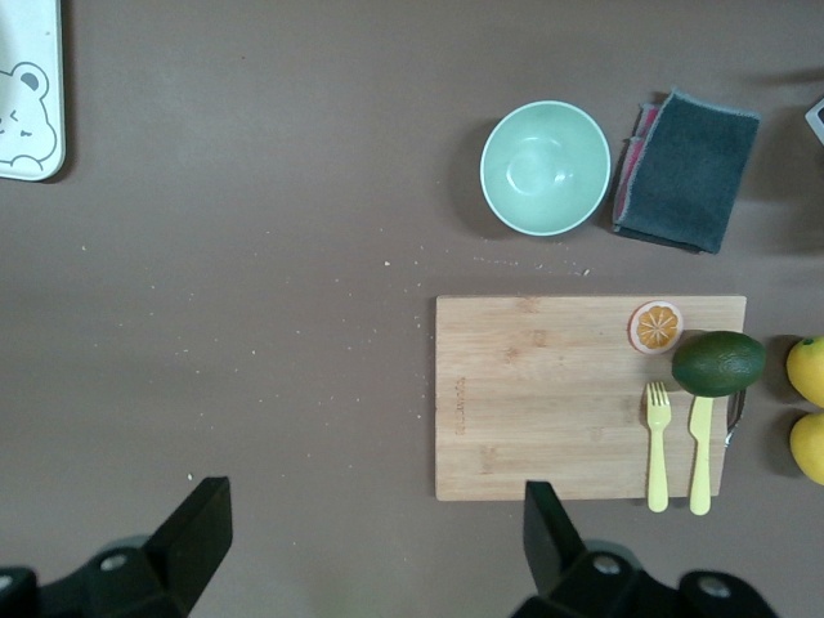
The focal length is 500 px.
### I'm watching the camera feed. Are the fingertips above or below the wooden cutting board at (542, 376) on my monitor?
below

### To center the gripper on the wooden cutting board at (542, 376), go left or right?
right

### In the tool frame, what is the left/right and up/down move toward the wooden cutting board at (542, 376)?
15.2 centimeters to the right / 5.4 centimeters down

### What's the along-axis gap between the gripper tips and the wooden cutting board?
37.0 centimeters

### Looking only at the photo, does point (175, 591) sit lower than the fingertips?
yes

